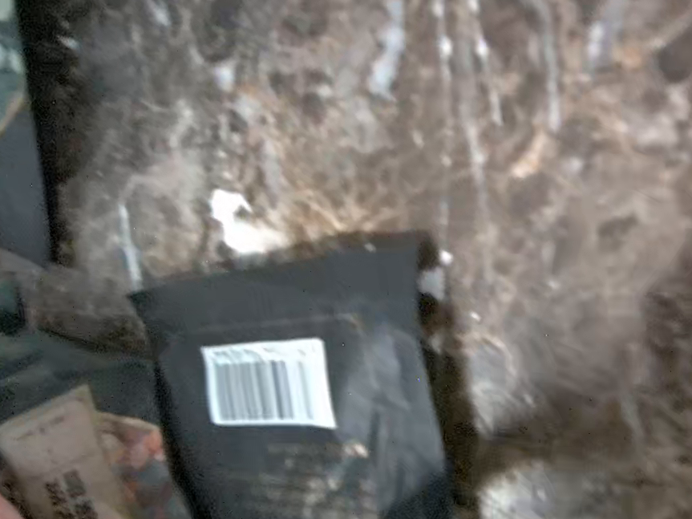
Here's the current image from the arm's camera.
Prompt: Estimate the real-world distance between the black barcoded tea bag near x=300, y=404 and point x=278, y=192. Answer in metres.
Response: 0.041 metres

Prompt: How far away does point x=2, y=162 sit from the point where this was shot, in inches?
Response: 6.1 inches

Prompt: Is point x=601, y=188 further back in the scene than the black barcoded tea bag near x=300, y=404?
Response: no

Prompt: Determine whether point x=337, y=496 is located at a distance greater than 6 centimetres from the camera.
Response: yes

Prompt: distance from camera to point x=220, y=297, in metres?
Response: 0.127 metres

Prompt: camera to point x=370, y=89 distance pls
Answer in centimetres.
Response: 10.0 centimetres

